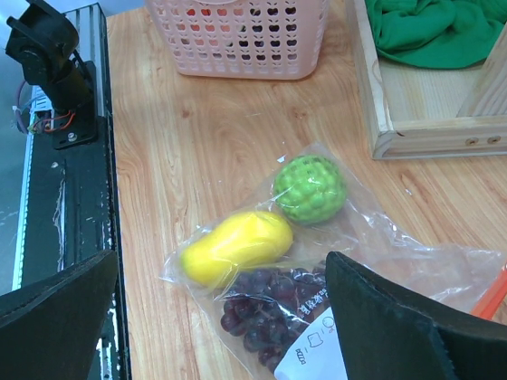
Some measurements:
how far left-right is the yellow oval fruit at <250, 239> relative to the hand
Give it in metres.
Should be 0.02 metres right.

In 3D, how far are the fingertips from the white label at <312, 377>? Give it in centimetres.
approx 17 centimetres

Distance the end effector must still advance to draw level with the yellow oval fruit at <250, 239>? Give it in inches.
Looks like 5 inches.

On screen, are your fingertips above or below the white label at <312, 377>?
In the image, the fingertips are above the white label at <312, 377>.

